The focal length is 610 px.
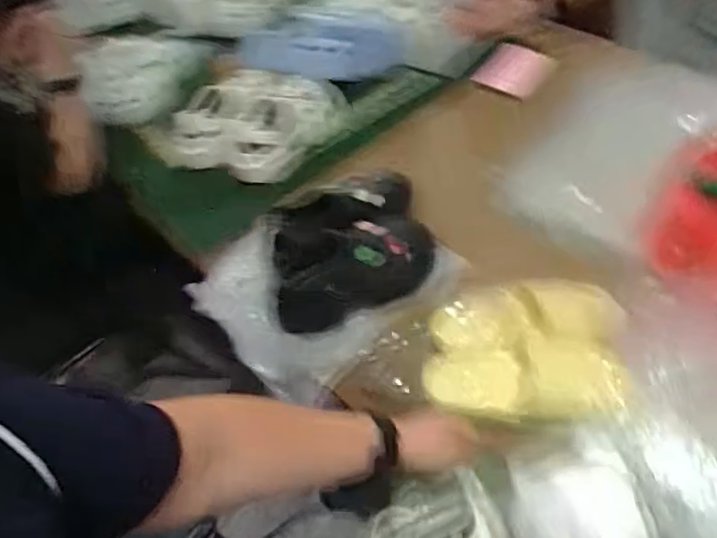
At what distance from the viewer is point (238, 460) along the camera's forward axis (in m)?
0.464

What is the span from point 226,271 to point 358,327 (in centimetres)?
24.4

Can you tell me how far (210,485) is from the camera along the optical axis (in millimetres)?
448

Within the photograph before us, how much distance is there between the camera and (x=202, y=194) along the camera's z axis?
3.717 feet

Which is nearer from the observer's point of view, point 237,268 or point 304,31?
point 237,268

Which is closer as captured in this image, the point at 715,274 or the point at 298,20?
the point at 715,274

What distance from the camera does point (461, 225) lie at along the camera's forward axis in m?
1.197

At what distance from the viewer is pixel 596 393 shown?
0.767 meters

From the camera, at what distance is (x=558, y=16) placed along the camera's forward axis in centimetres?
132.1

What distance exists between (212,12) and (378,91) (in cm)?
48.3

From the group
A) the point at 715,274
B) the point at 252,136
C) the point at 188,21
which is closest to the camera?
the point at 715,274

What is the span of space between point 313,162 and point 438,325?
487 mm

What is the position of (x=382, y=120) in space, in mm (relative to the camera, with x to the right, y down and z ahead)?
(49, -300, 1231)

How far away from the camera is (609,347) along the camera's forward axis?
0.782 meters

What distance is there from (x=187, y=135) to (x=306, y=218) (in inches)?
12.91

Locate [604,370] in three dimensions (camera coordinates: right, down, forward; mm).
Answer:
(311, 128, 772)

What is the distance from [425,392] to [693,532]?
34.0 cm

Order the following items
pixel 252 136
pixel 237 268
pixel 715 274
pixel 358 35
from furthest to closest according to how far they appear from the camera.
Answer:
pixel 358 35 > pixel 252 136 > pixel 237 268 > pixel 715 274

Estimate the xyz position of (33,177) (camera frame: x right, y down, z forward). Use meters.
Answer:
(-0.559, -0.158, 1.049)

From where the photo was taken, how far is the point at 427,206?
121.4cm

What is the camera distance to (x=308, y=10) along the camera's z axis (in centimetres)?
129.9

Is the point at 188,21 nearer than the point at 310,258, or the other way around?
the point at 310,258

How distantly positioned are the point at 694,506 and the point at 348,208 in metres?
0.590
